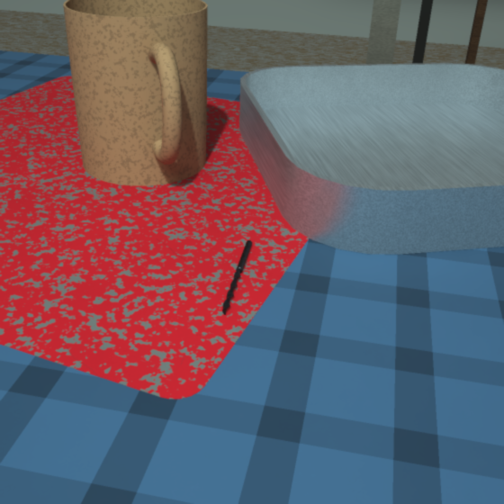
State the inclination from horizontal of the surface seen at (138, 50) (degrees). around 90°
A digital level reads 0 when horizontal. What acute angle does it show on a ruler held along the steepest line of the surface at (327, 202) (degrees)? around 90°
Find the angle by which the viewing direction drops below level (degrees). around 30°
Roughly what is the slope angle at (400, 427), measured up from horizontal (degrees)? around 0°
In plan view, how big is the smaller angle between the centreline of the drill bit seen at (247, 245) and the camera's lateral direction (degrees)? around 80°
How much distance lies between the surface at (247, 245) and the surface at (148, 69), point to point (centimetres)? around 11 cm
